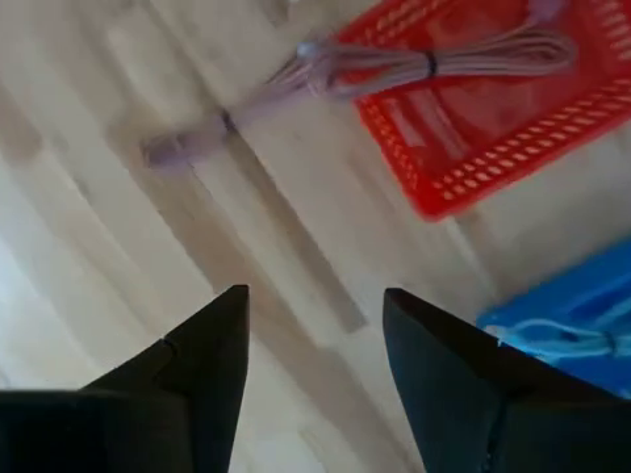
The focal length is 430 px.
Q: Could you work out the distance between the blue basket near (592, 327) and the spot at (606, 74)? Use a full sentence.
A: A string stretched from the blue basket near (592, 327) to the spot at (606, 74) would measure 15.0 centimeters.
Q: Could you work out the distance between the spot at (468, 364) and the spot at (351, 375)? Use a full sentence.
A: A string stretched from the spot at (468, 364) to the spot at (351, 375) would measure 27.5 centimeters.
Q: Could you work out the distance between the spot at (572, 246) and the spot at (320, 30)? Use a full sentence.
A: A string stretched from the spot at (572, 246) to the spot at (320, 30) would measure 21.8 centimeters.
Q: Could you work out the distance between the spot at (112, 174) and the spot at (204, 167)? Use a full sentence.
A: A string stretched from the spot at (112, 174) to the spot at (204, 167) would measure 7.4 centimeters.
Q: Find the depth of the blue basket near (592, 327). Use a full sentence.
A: In this image, the depth of the blue basket near (592, 327) is roughly 26.1 centimeters.
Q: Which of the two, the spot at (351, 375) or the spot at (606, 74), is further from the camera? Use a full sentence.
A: Between the spot at (351, 375) and the spot at (606, 74), the more distant from the lens is the spot at (351, 375).
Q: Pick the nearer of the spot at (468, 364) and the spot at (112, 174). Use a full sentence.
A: Weighing the spot at (468, 364) against the spot at (112, 174) for camera distance, the nearer is the spot at (468, 364).
